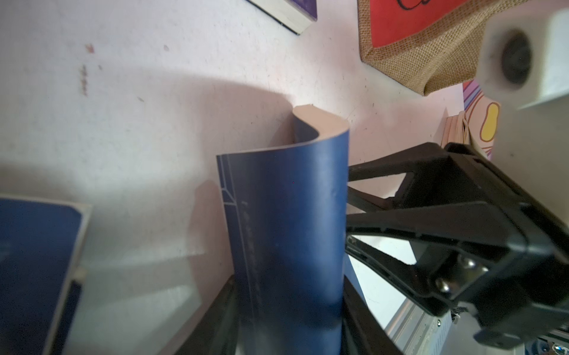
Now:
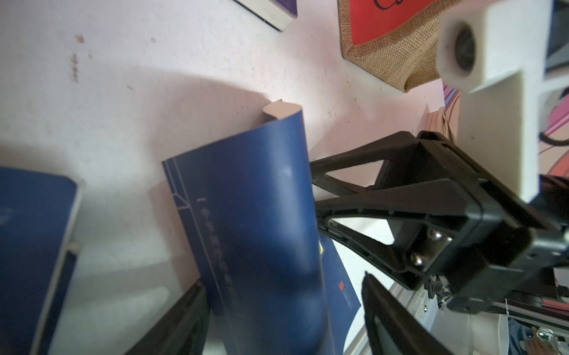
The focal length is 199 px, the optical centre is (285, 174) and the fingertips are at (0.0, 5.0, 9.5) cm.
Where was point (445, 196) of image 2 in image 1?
[483, 223]
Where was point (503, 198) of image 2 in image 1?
[550, 228]
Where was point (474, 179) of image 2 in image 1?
[514, 203]
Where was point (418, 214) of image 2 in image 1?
[450, 239]
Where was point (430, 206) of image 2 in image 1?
[464, 232]
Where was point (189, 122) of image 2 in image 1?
[202, 135]
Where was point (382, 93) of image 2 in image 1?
[401, 97]
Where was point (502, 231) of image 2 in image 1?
[548, 265]
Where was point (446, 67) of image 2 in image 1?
[489, 78]
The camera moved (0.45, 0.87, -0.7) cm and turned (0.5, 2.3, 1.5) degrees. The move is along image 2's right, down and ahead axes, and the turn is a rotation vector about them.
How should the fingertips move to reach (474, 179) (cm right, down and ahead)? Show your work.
In image 1: (514, 203)
Lens distortion: small
With the camera's turn undone = (514, 203) rotated by (-0.5, -2.3, -1.5) degrees = (497, 198)
Disparity in x = 497 - 474 = 23 px
Pixels from centre = 497 - 285 = 212 px
Depth = (focal length · move right - pixels from centre · move ahead) / disparity = (199 · 0.45 - 212 · (-0.7)) / 23 = (89.55 - (-148.4)) / 23 = 237.95 / 23 = 10.3 cm
Right of the camera = (x - centre x) · depth / focal length = (474 - 285) · 10.3 / 199 = 9.8 cm
Down from the camera = (y - centre y) · depth / focal length = (179 - 174) · 10.3 / 199 = 0.3 cm
Offset = (right, down, depth) - fingertips = (9.8, 0.3, 10.3) - (0.0, 5.0, 9.5) = (9.8, -4.7, 0.8) cm
If I closed now, would that point be between the fingertips? no
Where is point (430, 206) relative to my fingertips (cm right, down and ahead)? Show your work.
In image 1: (464, 232)
Lens distortion: small
With the camera's turn undone = (464, 232) rotated by (-0.5, -2.3, -1.5) degrees = (452, 227)
Disparity in x = 452 - 430 = 22 px
Pixels from centre = 452 - 285 = 167 px
Depth = (focal length · move right - pixels from centre · move ahead) / disparity = (199 · 0.45 - 167 · (-0.7)) / 22 = (89.55 - (-116.9)) / 22 = 206.45 / 22 = 9.4 cm
Right of the camera = (x - centre x) · depth / focal length = (430 - 285) · 9.4 / 199 = 6.8 cm
Down from the camera = (y - centre y) · depth / focal length = (206 - 174) · 9.4 / 199 = 1.5 cm
Offset = (right, down, depth) - fingertips = (6.8, 1.5, 9.4) - (0.0, 5.0, 9.5) = (6.8, -3.5, -0.1) cm
If I closed now, would that point be between the fingertips? no
